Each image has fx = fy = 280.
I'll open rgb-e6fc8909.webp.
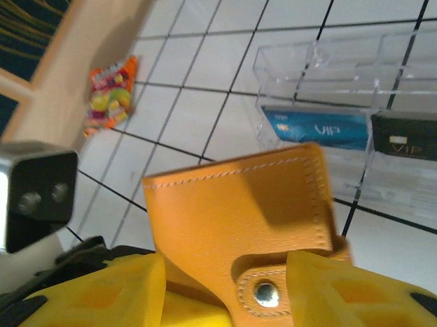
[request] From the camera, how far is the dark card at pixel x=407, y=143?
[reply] 20.6 cm
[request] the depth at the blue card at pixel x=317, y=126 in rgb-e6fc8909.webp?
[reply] 23.8 cm
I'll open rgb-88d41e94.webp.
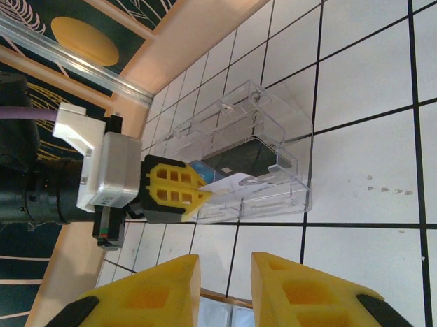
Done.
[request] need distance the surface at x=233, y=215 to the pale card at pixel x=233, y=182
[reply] 12.1 cm
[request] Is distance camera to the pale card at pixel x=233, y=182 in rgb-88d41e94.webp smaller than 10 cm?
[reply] no
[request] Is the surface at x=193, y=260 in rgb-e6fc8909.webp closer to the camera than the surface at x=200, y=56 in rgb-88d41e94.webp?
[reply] yes
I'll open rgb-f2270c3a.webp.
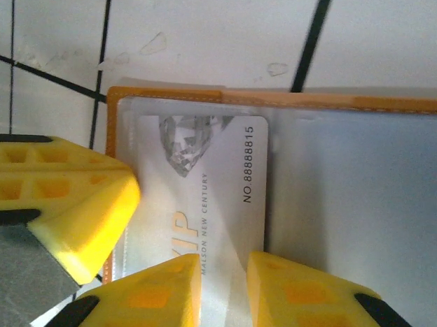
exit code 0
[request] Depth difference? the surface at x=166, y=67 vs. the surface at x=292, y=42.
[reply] 2.9 cm
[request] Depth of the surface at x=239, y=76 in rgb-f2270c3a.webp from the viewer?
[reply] 9.5 cm
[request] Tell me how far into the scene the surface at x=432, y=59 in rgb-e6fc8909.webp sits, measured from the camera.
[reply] 25.8 cm
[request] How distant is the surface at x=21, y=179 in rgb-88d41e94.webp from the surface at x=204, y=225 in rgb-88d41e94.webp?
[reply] 24.5 cm
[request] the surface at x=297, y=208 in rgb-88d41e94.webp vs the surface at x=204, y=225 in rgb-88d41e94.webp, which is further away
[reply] the surface at x=204, y=225 in rgb-88d41e94.webp
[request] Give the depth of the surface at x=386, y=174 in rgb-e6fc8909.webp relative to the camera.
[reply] 24.5 cm
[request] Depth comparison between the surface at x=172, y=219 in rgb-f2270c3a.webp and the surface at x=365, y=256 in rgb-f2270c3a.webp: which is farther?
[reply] the surface at x=172, y=219 in rgb-f2270c3a.webp
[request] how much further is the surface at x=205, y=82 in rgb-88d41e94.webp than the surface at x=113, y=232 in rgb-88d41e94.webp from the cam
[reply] 37.3 cm
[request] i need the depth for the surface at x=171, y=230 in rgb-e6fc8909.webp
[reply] 11.2 cm
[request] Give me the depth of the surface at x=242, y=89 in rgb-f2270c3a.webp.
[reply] 9.5 cm
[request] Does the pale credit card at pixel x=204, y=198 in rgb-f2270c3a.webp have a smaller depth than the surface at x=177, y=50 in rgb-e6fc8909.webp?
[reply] yes
